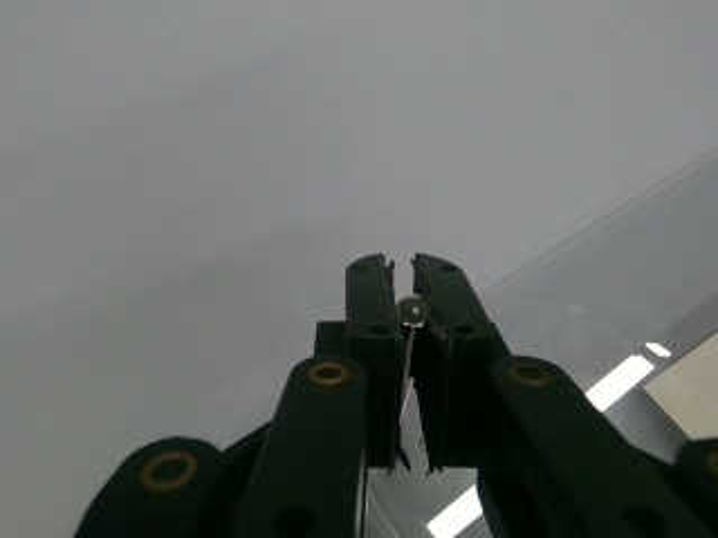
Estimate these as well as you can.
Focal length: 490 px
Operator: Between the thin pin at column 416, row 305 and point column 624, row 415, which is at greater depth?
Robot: Point column 624, row 415.
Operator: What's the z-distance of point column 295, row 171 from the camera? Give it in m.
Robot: 0.166 m.
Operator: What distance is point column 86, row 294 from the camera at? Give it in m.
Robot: 0.139 m.
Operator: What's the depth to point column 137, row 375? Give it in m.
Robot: 0.133 m.
